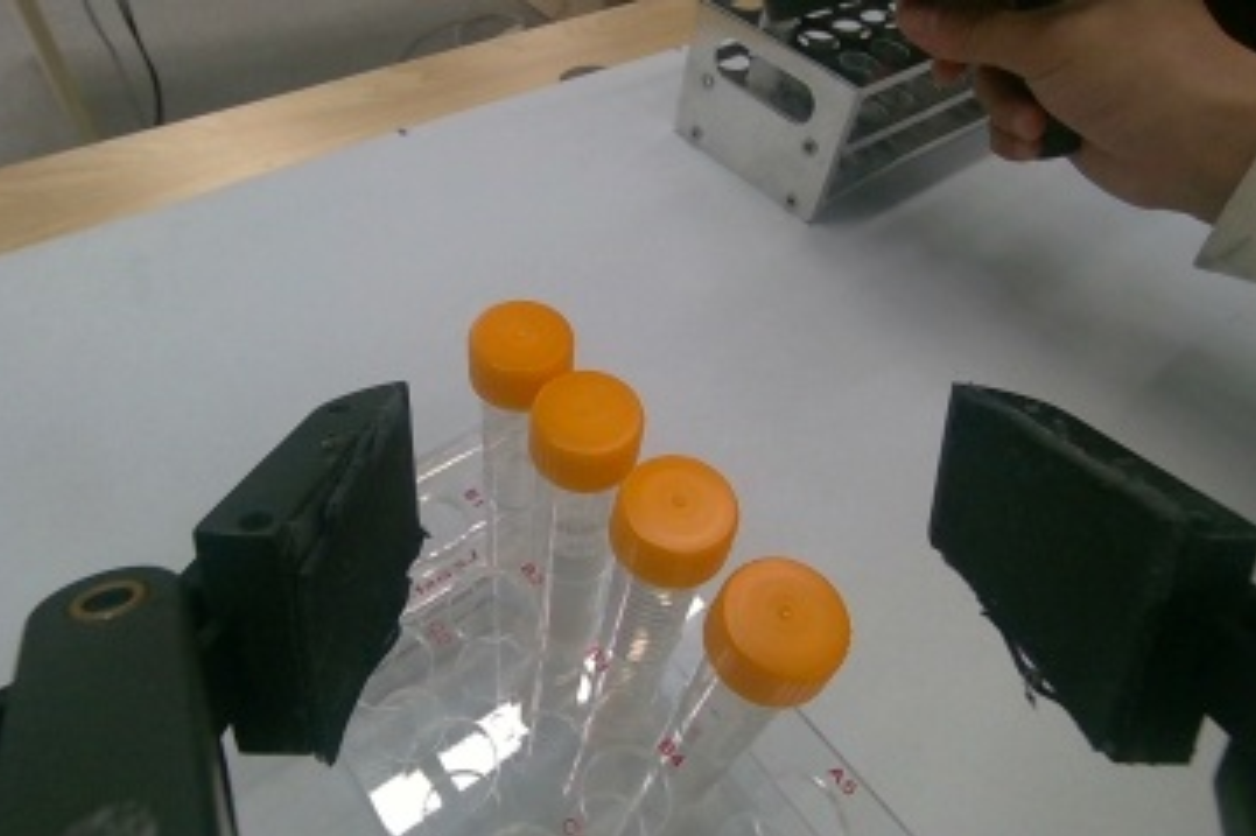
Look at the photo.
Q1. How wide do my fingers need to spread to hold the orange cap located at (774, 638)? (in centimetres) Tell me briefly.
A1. 1.9 centimeters wide.

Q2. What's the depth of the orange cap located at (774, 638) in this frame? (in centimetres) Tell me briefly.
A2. 11.2 centimeters from the camera.

